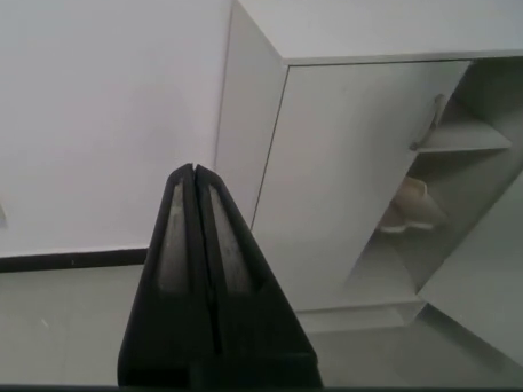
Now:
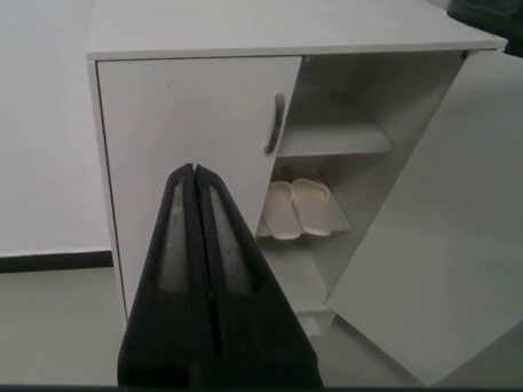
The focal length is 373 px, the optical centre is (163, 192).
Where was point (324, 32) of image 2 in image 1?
[484, 37]
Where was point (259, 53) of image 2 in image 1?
[434, 58]
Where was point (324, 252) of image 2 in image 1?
[411, 246]
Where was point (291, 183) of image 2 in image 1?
hidden
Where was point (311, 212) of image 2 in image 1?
[409, 207]
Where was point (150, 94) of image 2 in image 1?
[328, 97]
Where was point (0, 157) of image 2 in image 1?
[109, 156]
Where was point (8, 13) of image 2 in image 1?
[144, 19]
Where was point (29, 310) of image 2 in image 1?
[119, 302]
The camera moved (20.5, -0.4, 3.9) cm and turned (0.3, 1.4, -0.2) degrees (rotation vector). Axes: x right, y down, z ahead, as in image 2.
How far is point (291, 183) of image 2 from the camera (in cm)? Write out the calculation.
Same point in image 1: hidden, so can't triangulate
Depth by eye ~ 81.5 cm
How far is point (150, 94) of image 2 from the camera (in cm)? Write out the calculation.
Same point in image 1: (328, 97)
Lens distortion: small
Corrected for the turn = (328, 97) rotated by (-0.3, -1.4, 0.2) degrees = (317, 101)
Shift in x = 317 - 150 = 167 px
Pixels from centre = 317 - 163 = 154 px
Depth = (focal length * move right - pixels from centre * move ahead) / shift = (373 * 20.5 - 154 * 3.9) / 167 = (7646.5 - 600.6) / 167 = 7045.9 / 167 = 42.2 cm
